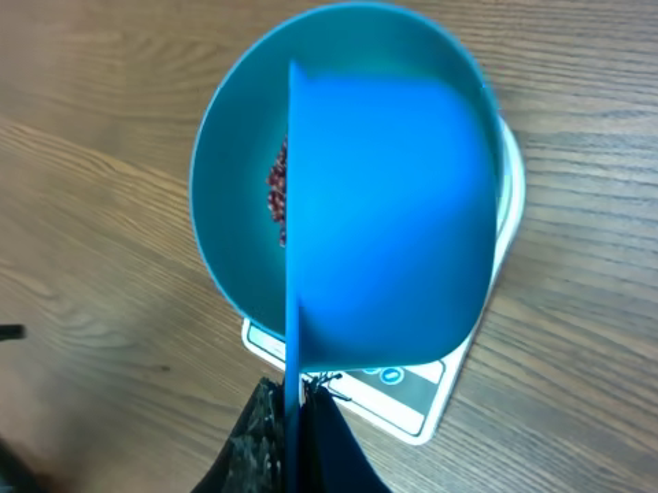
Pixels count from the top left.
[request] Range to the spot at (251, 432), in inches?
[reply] 2.7
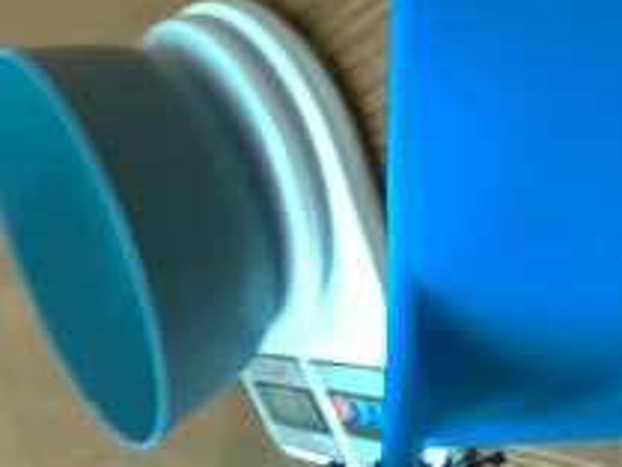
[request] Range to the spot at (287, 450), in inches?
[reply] 19.8
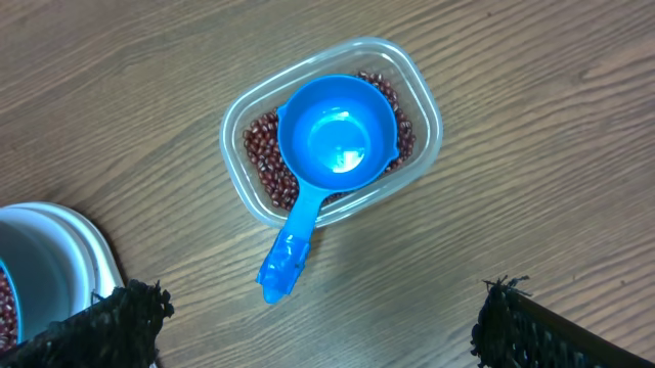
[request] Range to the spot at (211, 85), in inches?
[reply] 12.7
